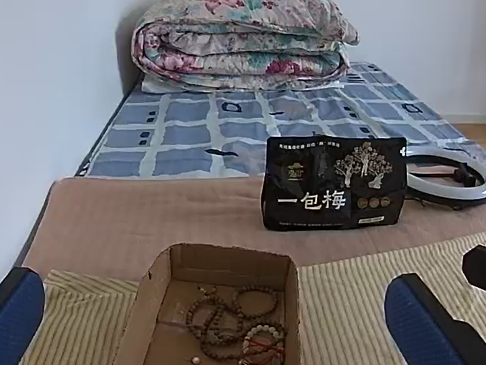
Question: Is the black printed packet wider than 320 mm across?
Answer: No

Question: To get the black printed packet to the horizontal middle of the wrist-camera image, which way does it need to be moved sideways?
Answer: Left

